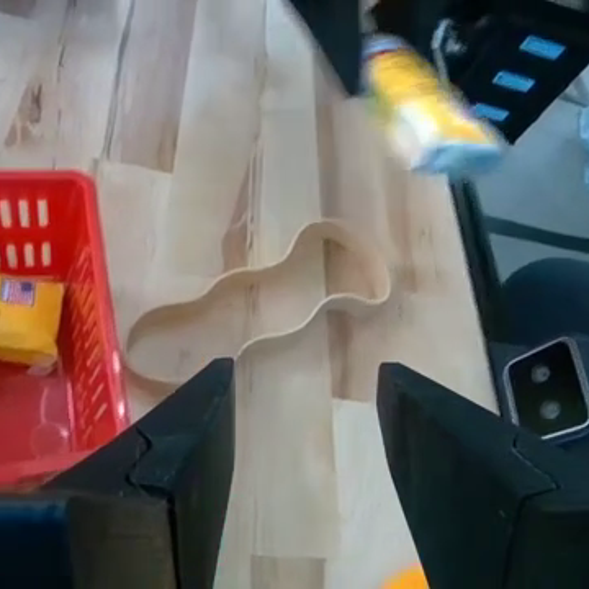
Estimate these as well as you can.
Input: The red basket seen at [98, 354], relative to the gripper: left side or right side?
Output: left
Input: How far forward until the jaws are level with the red basket seen at [98, 354] (meters)? Just the number.
Output: 0.068
